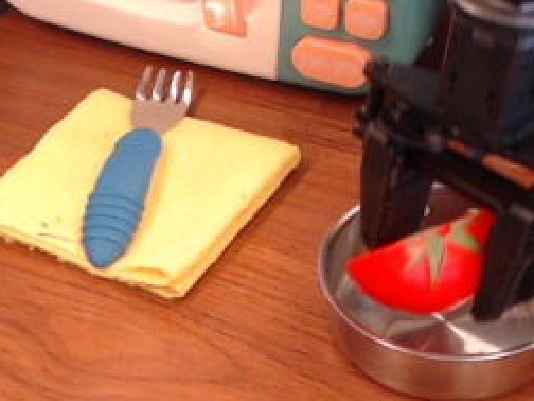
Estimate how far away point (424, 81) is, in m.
0.450
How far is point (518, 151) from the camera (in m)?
0.419
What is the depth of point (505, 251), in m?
0.432
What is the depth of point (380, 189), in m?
0.464
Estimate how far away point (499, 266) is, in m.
0.437
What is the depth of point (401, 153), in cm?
45.4
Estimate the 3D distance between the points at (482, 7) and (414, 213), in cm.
10.6
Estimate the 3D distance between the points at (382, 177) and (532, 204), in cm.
6.1
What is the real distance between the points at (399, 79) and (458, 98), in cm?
3.2
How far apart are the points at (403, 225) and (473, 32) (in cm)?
9.4
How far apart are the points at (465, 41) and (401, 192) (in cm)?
7.2
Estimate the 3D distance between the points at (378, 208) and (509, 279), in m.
0.060
